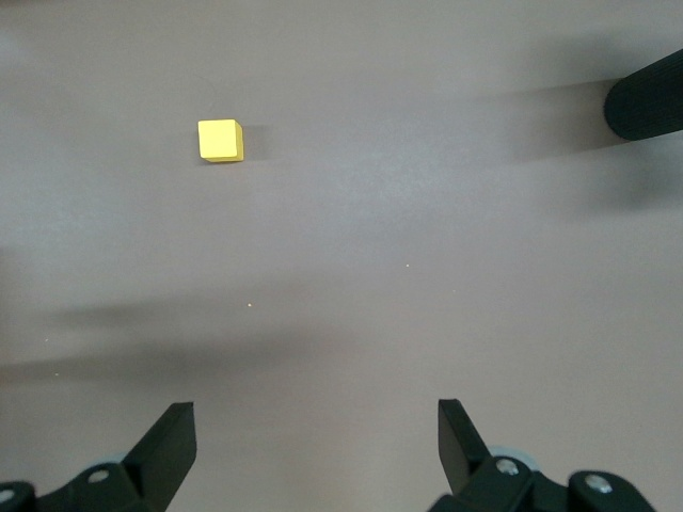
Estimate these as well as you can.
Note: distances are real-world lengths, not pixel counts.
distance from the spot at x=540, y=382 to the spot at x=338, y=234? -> Measured in 3D, the distance from the spot at x=540, y=382 to the spot at x=338, y=234 is 15.5 inches.
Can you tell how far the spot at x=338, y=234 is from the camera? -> Looking through the camera, the spot at x=338, y=234 is about 24.2 inches away.
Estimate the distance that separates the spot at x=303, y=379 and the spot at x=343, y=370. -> The Euclidean distance from the spot at x=303, y=379 to the spot at x=343, y=370 measures 2.4 inches.
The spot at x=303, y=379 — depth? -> Looking through the camera, the spot at x=303, y=379 is about 25.0 inches away.
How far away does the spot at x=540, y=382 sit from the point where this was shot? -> The z-distance from the camera to the spot at x=540, y=382 is 25.4 inches.
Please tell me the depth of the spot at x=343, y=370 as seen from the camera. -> The range from the camera to the spot at x=343, y=370 is 25.0 inches.
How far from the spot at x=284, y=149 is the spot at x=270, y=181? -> A straight line from the spot at x=270, y=181 to the spot at x=284, y=149 would be 2.0 inches long.
